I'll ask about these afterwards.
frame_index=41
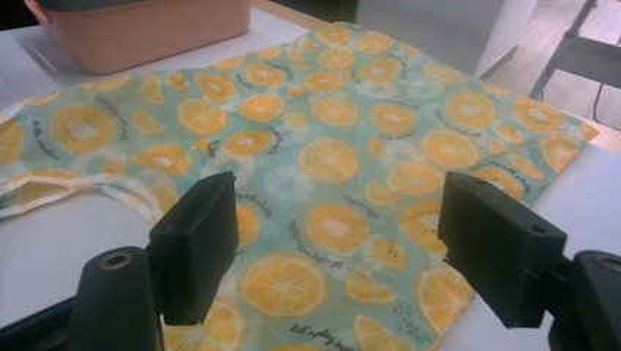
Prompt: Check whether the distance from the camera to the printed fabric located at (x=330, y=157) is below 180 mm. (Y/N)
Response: N

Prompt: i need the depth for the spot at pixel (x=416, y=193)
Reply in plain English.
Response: 252 mm or so.

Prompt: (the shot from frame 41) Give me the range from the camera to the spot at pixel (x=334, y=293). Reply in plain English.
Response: Somewhere near 184 mm.

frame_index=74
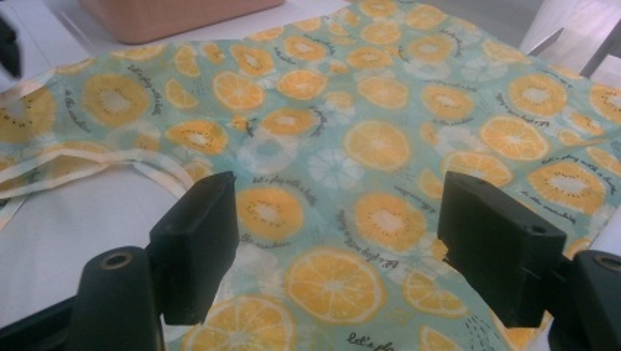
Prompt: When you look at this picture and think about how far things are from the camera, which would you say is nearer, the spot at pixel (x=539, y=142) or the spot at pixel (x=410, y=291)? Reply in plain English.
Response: Closer: the spot at pixel (x=410, y=291)

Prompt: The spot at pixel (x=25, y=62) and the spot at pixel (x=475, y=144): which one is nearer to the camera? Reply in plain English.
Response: Closer: the spot at pixel (x=475, y=144)

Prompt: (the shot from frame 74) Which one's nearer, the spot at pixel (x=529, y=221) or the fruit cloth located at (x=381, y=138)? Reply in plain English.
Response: That's the spot at pixel (x=529, y=221).

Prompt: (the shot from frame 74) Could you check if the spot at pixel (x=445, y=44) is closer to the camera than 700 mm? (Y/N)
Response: Y

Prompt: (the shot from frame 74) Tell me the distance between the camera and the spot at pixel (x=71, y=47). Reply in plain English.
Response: Approximately 355 mm.

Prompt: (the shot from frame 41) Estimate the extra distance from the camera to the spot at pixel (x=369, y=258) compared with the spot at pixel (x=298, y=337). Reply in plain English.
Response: Roughly 50 mm farther from the camera.

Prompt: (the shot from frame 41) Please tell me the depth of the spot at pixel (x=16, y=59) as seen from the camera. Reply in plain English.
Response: About 398 mm from the camera.

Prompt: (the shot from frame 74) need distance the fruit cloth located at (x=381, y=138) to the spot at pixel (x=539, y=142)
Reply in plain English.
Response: My estimate is 127 mm.

